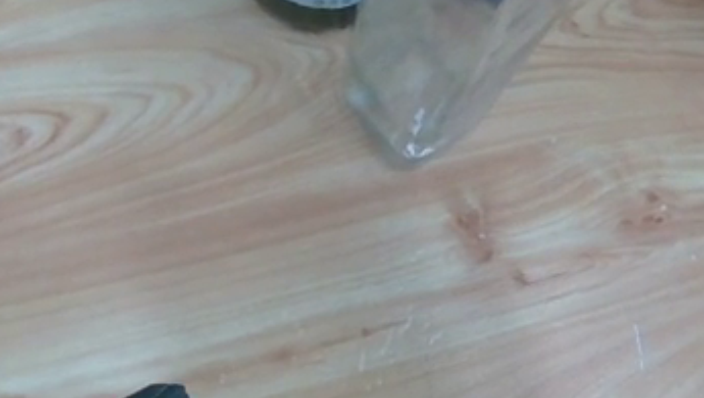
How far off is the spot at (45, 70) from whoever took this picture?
The camera is 40.7 centimetres from the spot at (45, 70).
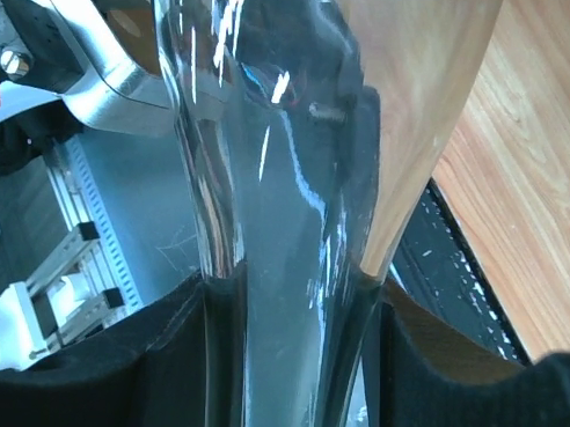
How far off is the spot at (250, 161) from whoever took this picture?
The camera is 9.8 centimetres from the spot at (250, 161).
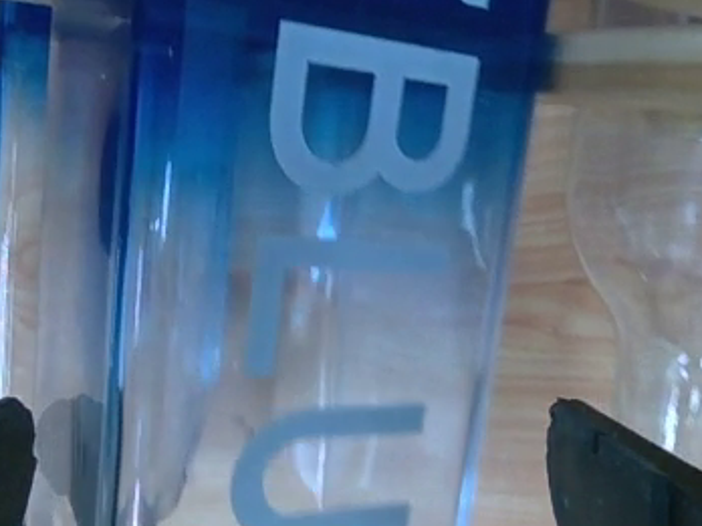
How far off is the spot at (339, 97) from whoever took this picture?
The camera is 10.9 centimetres from the spot at (339, 97).
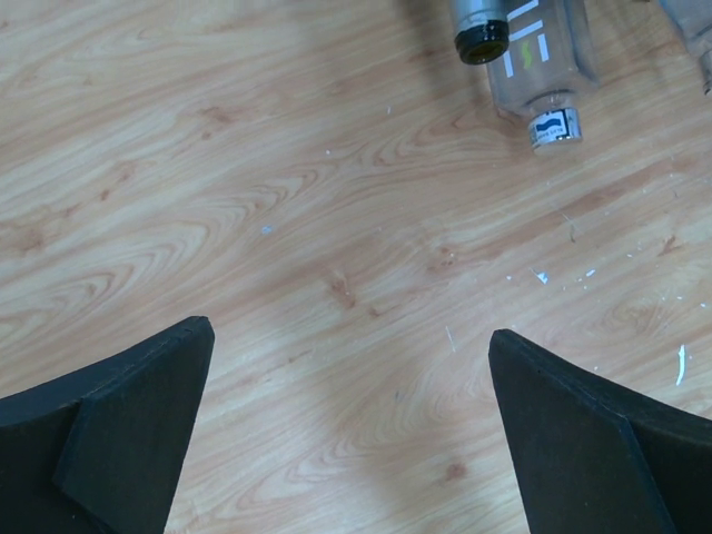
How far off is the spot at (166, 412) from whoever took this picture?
The camera is 11.3 centimetres from the spot at (166, 412).
